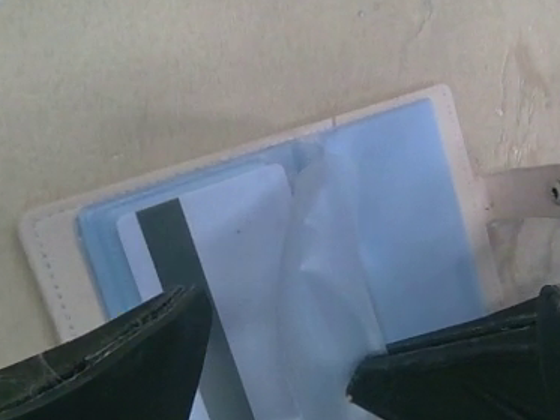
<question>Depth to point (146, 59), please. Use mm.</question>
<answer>197mm.</answer>
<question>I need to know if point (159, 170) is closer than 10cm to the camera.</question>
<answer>No.</answer>
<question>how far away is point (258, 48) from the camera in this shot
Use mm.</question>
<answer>214mm.</answer>
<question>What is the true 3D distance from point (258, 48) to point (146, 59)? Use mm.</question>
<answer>37mm.</answer>
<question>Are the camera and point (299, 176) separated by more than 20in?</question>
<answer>No.</answer>
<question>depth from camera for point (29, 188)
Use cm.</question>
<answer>18.5cm.</answer>
